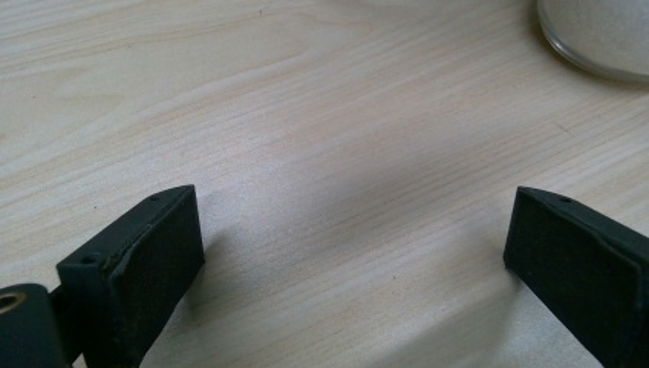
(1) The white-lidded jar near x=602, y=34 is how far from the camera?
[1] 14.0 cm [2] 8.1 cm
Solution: [1]
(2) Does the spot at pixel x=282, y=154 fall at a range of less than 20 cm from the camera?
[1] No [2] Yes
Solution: [2]
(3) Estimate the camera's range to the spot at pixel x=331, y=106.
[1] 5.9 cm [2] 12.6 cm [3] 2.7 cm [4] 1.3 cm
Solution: [2]
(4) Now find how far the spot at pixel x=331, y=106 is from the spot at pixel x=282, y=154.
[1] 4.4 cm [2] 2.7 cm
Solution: [2]
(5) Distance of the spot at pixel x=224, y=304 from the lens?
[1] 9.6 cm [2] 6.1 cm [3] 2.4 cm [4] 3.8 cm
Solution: [1]
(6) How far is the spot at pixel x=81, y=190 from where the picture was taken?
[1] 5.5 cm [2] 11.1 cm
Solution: [2]
